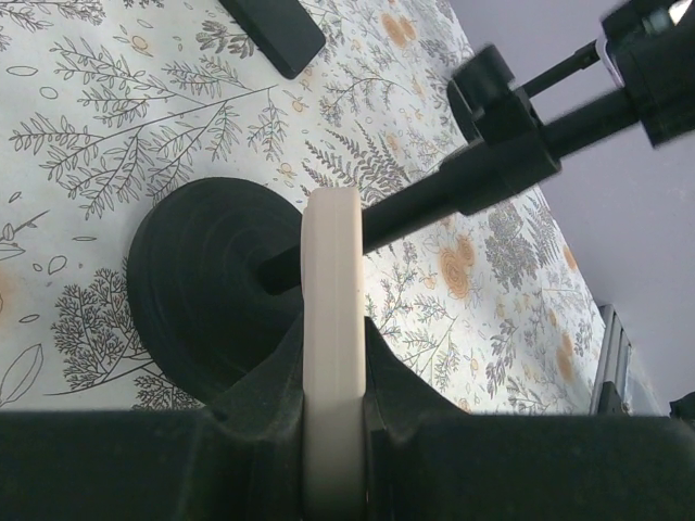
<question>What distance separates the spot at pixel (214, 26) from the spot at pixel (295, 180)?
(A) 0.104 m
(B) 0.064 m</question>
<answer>(A)</answer>
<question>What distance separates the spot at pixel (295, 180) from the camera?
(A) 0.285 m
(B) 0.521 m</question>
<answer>(A)</answer>
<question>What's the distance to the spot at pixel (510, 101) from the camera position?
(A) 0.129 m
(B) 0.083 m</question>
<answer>(A)</answer>
